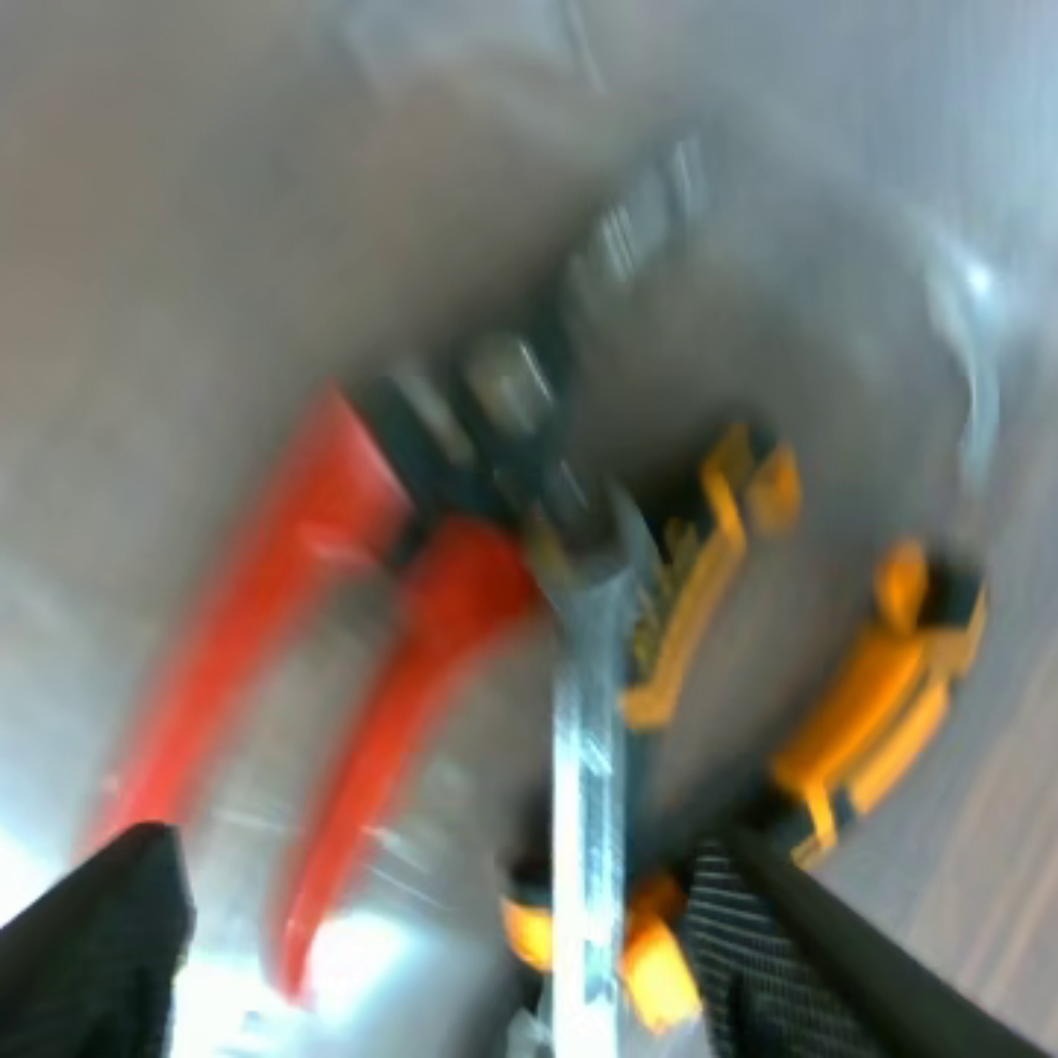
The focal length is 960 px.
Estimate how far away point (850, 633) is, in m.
0.190
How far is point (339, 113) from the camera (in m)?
0.170
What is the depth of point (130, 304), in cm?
16.8
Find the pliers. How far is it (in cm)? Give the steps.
Position in the image: (424, 468)
Edge pixels: (292, 452), (540, 598)
Apparent size = sqrt((540 - 292)^2 + (598 - 452)^2) = 288 px
Physical size ≈ 5.2 cm
Depth = focal length * physical size / apparent size = 960 * 5.2 / 288 = 17.3 cm
